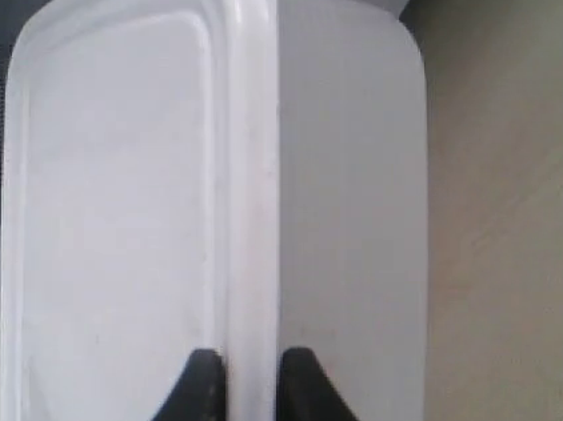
Question: Estimate depth: the spot at 480,281. (Unit: mm)
Answer: Roughly 275 mm.

Question: How far does the spot at 479,400 lie from the point of view of this shot (mm)?
Answer: Roughly 274 mm.

Question: What depth would a depth sensor at the camera report for the spot at 475,279 (mm)?
Answer: Roughly 278 mm.

Question: How far is the spot at 478,120 away from the spot at 466,57 (mm)?
Answer: Roughly 29 mm.

Question: depth of the spot at 495,165
(Unit: mm)
Answer: Roughly 270 mm.

Question: What's the depth of the spot at 466,57 in this frame (mm)?
Answer: Roughly 286 mm.

Question: In this picture, how far from the camera is the spot at 458,253 (mm)?
Answer: Roughly 288 mm.

